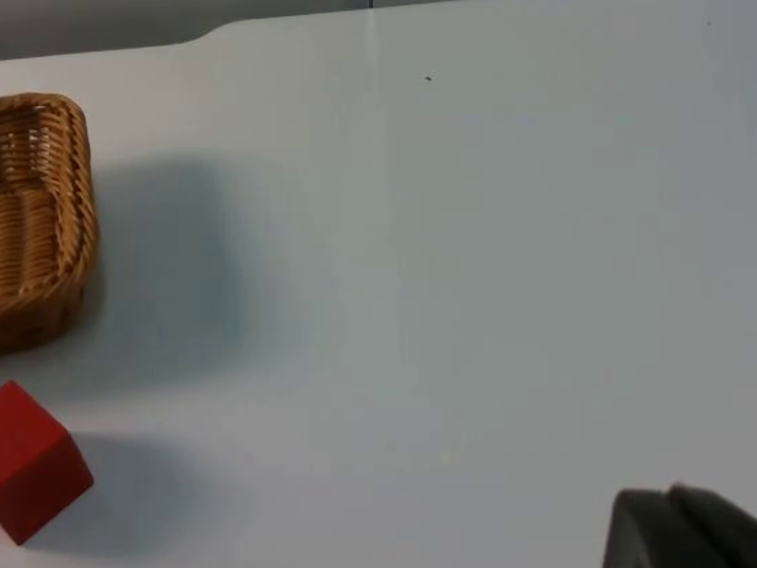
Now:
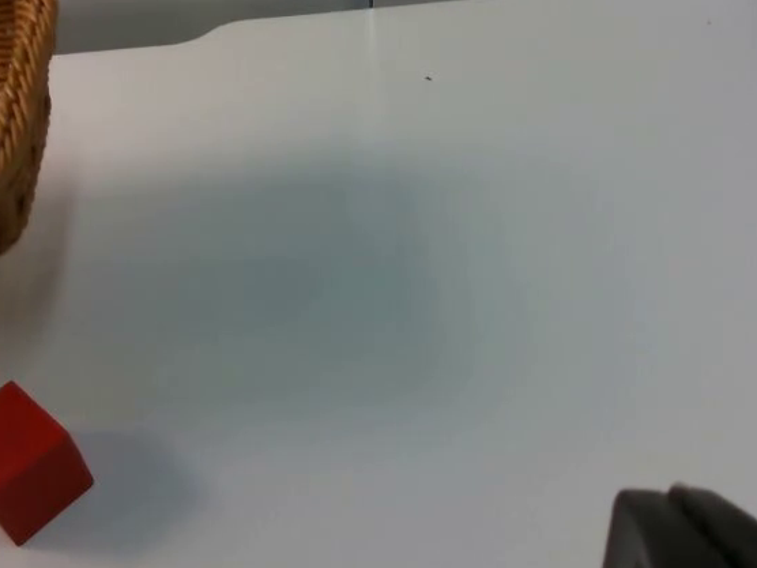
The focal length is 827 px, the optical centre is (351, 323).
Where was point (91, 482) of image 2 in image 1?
[92, 482]
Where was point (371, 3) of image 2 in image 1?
[371, 3]
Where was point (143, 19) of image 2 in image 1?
[142, 19]
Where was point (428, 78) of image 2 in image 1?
[427, 78]
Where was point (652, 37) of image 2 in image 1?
[652, 38]
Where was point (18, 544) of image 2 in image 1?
[18, 543]
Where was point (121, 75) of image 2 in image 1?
[121, 74]
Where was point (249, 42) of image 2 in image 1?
[249, 42]
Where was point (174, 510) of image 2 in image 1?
[175, 509]
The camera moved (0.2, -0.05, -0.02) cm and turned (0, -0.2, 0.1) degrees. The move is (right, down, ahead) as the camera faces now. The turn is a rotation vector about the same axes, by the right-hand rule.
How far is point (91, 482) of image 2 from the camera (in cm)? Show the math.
Match in image 1: (92, 482)
Lens distortion: small
Without the rotation = (92, 482) rotated by (0, 0.2, -0.1) degrees = (95, 482)
Disparity in x = 95 - 91 = 4 px, too small to triangulate
Depth ≈ 43.8 cm
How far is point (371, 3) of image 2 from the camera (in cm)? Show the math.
Match in image 1: (371, 3)
Lens distortion: small
Without the rotation = (371, 3) rotated by (0, 0.2, -0.1) degrees = (373, 3)
Disparity in x = 373 - 371 = 2 px, too small to triangulate
Depth ≈ 76.5 cm
